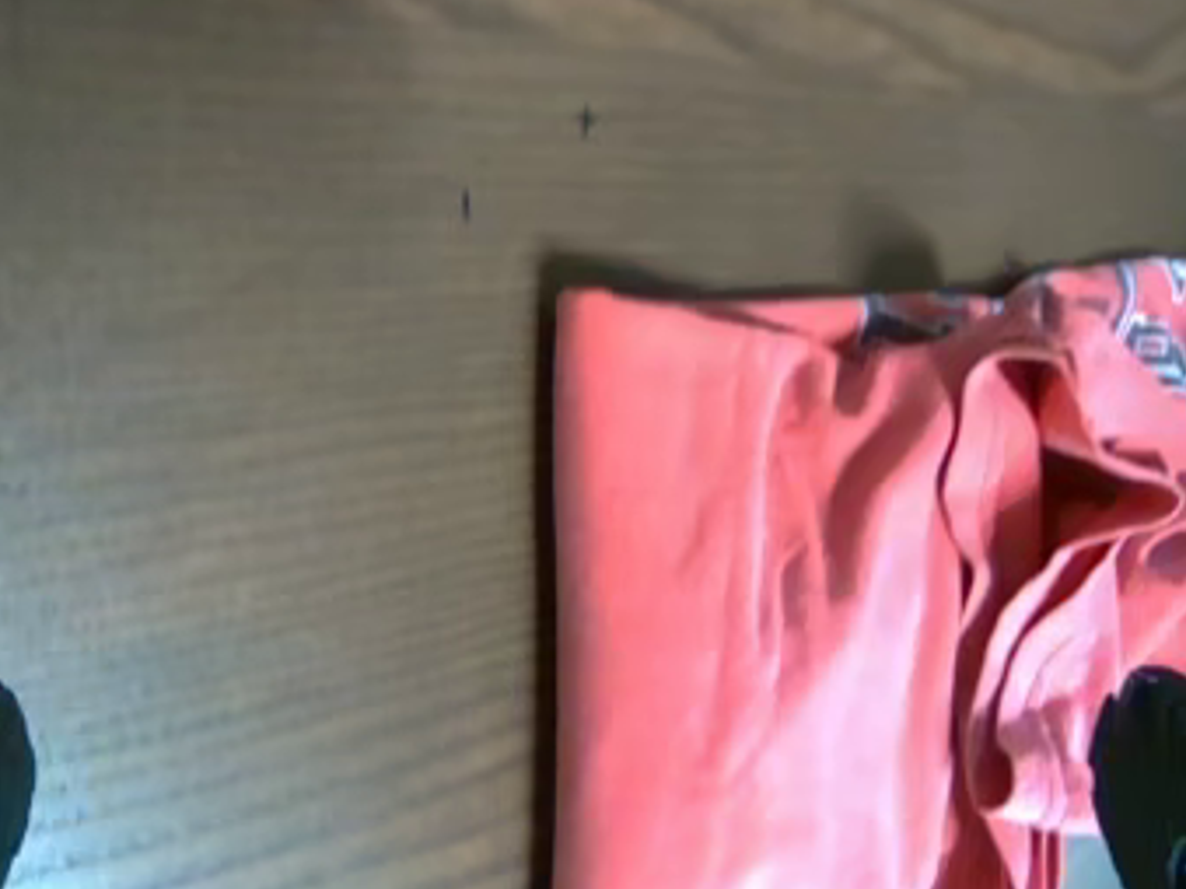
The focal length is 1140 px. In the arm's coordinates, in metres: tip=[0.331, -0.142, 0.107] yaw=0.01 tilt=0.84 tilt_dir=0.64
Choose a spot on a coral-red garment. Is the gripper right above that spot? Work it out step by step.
Coral-red garment: at (932, 505)
Where the gripper would land: (69, 535)
Error right in the image ~ 0.197 m
Error up in the image ~ -0.010 m (measured parallel to the ground, though from here the point appears above the landing spot)
Image right, in the arm's axes = (cos(yaw), sin(yaw)) = (cos(0.01), sin(0.01)) = (1.000, 0.010)
Image up, in the arm's axes = (-sin(yaw), cos(yaw)) = (-0.010, 1.000)
Move = error right * image right + error up * image up = 0.197 * (1.000, 0.010) + (-0.010) * (-0.010, 1.000) = (0.197, -0.008) m
New position = tip + move = (0.331, -0.142) + (0.197, -0.008) = (0.528, -0.150) m
Distance to move = sqrt(0.197**2 + (-0.008)**2) = 0.197 m
Lined up (within 0.02 m)? 0.197 >= 0.02, so no
